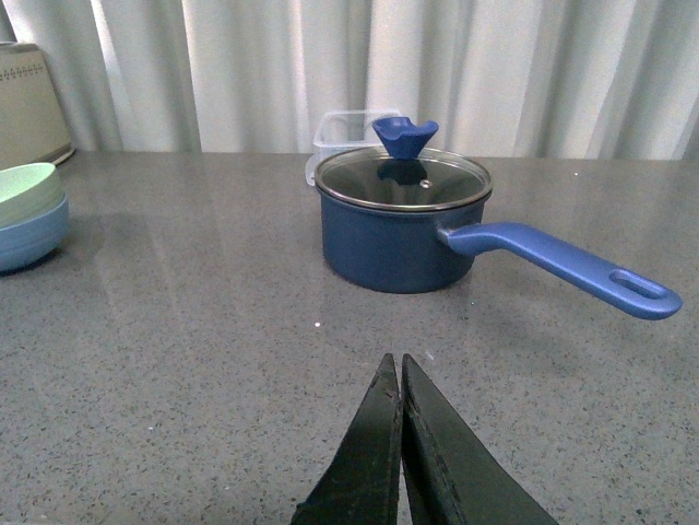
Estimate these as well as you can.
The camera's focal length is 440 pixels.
For the stacked green bowl @ (x=25, y=191) and the surface at (x=581, y=126), which is farther from the camera?
The surface at (x=581, y=126) is further.

What's the camera's distance to the surface at (x=296, y=177)?
Close to 69.7 centimeters.

Next: depth of the surface at (x=516, y=123) minus depth of the surface at (x=303, y=382).
Around 44.4 centimeters deeper.

Is the surface at (x=606, y=433) less than 50 centimeters from the camera? Return a boolean.
true

